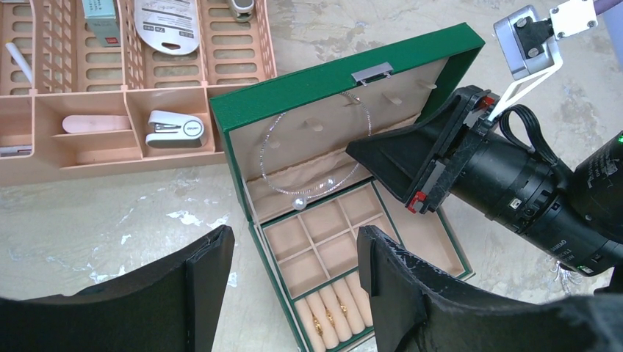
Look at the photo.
Operator: Spatially speaking, is the box lid seen at (429, 59) on the right-hand side of the gripper?
A. Yes
B. No
Robot: A. Yes
Operator: Looking through the camera, how would the white pearl seen at (299, 203) have to move, left/right, up/down and forward/back, to end up at the green jewelry box seen at (303, 164)?
A. right 0.2 inches, then up 1.7 inches, then back 1.2 inches
B. right 0.2 inches, then down 1.7 inches, then back 1.2 inches
Robot: A. right 0.2 inches, then up 1.7 inches, then back 1.2 inches
Operator: Looking from the green jewelry box seen at (303, 164) in the image, is the box lid seen at (429, 59) up or down?
A. up
B. down
Robot: A. up
Operator: Would the fingertips go beyond being level with the box lid seen at (429, 59) if the gripper moved 3 inches the way it points?
A. Yes
B. No
Robot: B. No
